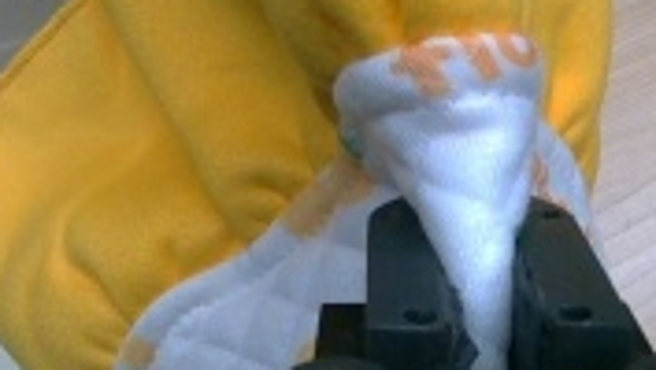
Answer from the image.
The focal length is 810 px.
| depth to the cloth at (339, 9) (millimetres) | 96 |
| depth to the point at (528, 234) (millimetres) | 94 |
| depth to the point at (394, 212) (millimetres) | 104 |
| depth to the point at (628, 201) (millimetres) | 317 |
